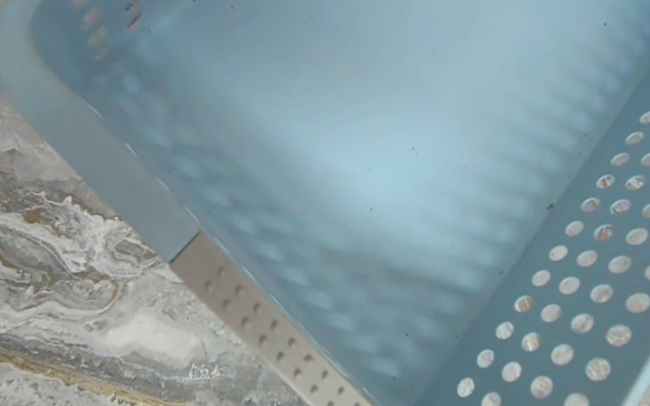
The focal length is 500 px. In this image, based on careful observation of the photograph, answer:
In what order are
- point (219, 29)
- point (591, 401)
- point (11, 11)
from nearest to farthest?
point (11, 11) → point (591, 401) → point (219, 29)

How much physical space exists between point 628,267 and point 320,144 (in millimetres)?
132

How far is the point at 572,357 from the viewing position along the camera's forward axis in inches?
7.56

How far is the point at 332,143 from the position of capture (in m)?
0.221

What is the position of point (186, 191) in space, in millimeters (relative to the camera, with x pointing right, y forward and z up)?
(-55, 199, 5)

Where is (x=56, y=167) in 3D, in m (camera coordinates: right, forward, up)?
(-0.100, 0.186, 0.013)

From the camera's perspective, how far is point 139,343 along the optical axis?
0.199m

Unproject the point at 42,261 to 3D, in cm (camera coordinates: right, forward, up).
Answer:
(-10.4, 18.6, -1.9)

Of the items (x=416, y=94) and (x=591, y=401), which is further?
(x=416, y=94)

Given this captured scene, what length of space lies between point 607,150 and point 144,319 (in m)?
0.236

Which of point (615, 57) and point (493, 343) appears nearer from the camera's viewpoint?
point (493, 343)

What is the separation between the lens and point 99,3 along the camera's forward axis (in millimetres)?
139

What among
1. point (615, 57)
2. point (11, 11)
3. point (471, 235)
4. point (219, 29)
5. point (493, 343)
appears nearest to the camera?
point (11, 11)

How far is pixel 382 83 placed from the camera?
22.8 centimetres

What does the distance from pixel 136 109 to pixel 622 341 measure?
19.5 centimetres

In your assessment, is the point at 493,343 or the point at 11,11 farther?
the point at 493,343

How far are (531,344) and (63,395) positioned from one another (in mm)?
183

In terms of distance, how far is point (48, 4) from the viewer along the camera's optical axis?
0.373ft

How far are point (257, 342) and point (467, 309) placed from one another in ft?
0.475

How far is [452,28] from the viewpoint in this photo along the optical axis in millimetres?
240

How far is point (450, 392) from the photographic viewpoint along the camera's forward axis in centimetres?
22.5

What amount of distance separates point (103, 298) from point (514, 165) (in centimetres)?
19.7

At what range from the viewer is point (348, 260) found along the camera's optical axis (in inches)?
8.86
